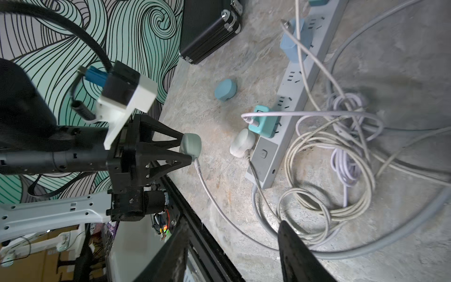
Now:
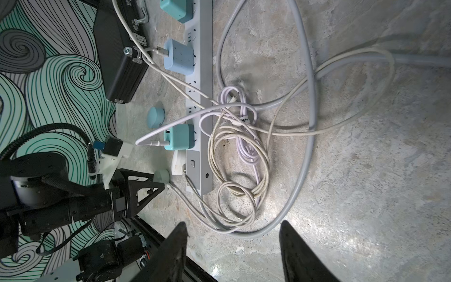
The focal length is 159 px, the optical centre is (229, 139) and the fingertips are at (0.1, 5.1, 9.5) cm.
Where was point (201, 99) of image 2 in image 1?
[301, 94]
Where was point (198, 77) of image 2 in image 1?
[307, 70]
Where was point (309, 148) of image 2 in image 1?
[441, 201]
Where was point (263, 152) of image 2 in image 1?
[372, 180]
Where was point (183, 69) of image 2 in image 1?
[296, 55]
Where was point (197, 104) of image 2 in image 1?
[295, 97]
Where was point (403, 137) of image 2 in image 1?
out of view
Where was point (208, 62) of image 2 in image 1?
[320, 57]
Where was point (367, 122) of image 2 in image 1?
out of view
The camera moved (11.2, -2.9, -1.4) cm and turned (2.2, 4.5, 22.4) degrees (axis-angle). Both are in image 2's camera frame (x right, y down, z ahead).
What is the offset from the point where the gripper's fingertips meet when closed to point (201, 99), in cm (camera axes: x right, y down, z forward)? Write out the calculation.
Same point in image 1: (301, 94)
Lens distortion: small
Corrected for the turn = (301, 94) rotated by (-2.2, -4.5, -22.4) degrees = (266, 81)
Disparity in x = 266 − 201 = 65 px
Pixels from centre = 266 − 229 = 37 px
Depth = (focal length × move right − pixels from centre × move ahead) / disparity = (159 × 11.2 − 37 × (-1.4)) / 65 = (1780.8 − (-51.8)) / 65 = 1832.6 / 65 = 28.2 cm
Right of the camera ≈ -5.0 cm
Down from the camera ≈ -6.6 cm
Offset = (right, down, depth) − fingertips = (-5.0, -6.6, 28.2) − (0.1, 5.1, 9.5) = (-5.1, -11.7, 18.7) cm
Between the fingers? no
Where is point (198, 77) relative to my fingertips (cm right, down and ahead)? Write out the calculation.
Same point in image 1: (307, 70)
Lens distortion: small
Corrected for the turn = (307, 70) rotated by (-2.2, -4.5, -22.4) degrees = (262, 58)
Disparity in x = 262 − 198 = 64 px
Pixels from centre = 262 − 229 = 33 px
Depth = (focal length × move right − pixels from centre × move ahead) / disparity = (159 × 11.2 − 33 × (-1.4)) / 64 = (1780.8 − (-46.2)) / 64 = 1827 / 64 = 28.5 cm
Right of the camera ≈ -5.6 cm
Down from the camera ≈ -10.4 cm
Offset = (right, down, depth) − fingertips = (-5.6, -10.4, 28.5) − (0.1, 5.1, 9.5) = (-5.7, -15.5, 19.0) cm
Between the fingers? no
